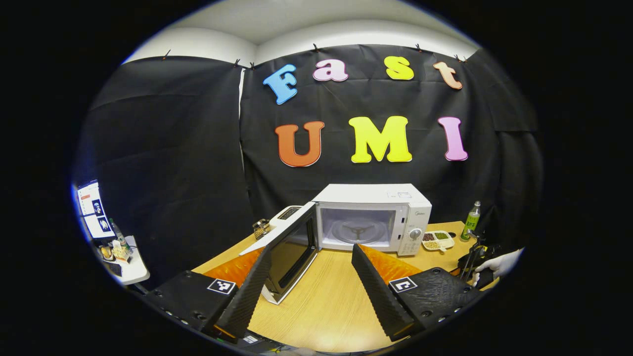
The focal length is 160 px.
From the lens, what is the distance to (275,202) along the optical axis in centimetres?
97.8

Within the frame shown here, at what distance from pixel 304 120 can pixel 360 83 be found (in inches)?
16.68

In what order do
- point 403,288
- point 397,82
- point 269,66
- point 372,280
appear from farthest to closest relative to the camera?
1. point 269,66
2. point 397,82
3. point 372,280
4. point 403,288

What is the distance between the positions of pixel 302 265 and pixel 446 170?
853 millimetres

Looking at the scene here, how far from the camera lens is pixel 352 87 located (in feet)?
2.432

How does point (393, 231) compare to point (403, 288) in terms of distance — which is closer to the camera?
point (403, 288)

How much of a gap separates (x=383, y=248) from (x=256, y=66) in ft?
4.894

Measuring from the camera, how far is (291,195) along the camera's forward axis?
92.8 cm

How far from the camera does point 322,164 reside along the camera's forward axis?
33.97 inches

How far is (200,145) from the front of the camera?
2.335 feet

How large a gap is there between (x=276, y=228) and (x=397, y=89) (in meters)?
0.962

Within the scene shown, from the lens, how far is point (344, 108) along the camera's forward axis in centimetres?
78.3

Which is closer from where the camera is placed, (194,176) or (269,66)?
(194,176)

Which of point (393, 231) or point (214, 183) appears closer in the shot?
point (393, 231)

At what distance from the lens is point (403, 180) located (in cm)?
74.9

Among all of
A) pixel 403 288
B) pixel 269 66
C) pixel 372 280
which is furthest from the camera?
pixel 269 66

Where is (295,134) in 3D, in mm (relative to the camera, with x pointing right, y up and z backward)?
(-111, 304, -872)

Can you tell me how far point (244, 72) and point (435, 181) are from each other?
60.59 inches

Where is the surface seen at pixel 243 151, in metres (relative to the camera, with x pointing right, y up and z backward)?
(-0.471, 0.221, -0.950)

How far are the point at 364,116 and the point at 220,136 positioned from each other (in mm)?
845

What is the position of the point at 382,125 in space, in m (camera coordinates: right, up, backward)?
(0.357, 0.332, -0.746)

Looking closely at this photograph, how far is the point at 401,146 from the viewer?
730 mm

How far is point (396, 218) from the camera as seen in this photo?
1.481ft
